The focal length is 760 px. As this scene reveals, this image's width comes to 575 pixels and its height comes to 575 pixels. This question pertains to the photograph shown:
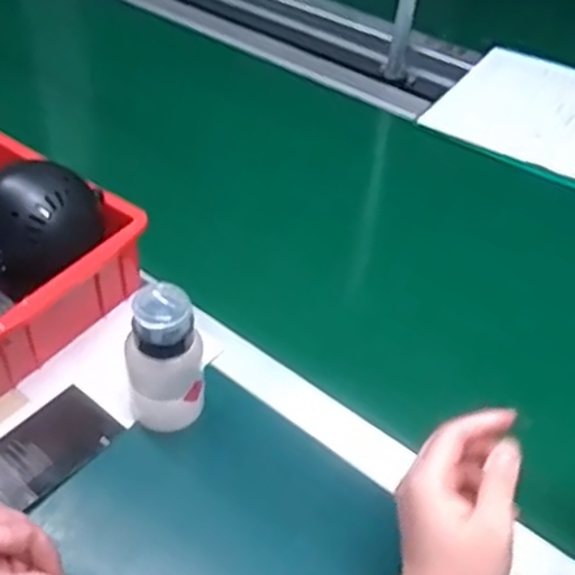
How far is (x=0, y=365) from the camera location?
2.046 feet

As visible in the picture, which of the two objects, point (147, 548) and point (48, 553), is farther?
point (147, 548)

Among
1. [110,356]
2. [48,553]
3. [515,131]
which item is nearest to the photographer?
[48,553]

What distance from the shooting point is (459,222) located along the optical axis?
1.354 metres

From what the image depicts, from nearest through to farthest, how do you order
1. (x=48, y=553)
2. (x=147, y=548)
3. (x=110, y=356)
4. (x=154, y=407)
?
(x=48, y=553)
(x=147, y=548)
(x=154, y=407)
(x=110, y=356)

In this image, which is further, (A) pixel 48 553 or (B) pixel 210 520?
(B) pixel 210 520

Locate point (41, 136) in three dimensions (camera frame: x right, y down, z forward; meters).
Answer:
(-0.477, -0.293, 1.444)

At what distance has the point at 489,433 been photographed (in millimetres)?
477

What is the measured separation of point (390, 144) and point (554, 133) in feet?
1.638

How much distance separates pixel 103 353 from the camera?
0.641m

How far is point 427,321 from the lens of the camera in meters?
1.432

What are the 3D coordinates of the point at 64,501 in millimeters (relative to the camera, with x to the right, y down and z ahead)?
(-166, 160, 539)

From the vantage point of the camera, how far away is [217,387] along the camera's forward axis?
2.095ft

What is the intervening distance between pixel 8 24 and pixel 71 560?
3.069 ft

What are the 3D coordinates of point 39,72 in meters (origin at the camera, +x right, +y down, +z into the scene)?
(-0.435, -0.376, 1.315)

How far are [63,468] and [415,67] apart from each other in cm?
74.2

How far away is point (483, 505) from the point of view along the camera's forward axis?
0.443m

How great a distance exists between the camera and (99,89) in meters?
1.462

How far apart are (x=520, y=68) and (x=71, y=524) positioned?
0.755 metres

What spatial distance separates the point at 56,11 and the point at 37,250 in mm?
786

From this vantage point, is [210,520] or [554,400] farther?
[554,400]

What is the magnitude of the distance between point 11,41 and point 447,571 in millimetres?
1083

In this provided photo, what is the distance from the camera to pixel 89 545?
20.44 inches
